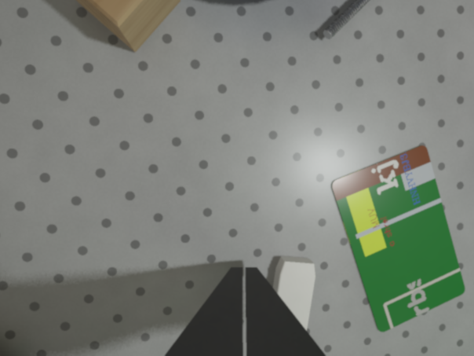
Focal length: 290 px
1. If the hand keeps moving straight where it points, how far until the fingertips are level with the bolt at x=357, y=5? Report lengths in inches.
~0.8in
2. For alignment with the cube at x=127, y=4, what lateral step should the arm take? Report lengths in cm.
left by 3.8cm
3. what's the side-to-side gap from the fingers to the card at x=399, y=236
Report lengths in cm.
right by 8.0cm
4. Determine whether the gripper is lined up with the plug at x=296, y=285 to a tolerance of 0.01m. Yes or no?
no
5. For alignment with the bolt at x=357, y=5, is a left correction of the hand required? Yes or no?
no
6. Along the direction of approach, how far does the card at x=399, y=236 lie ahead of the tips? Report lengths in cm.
~2.0cm
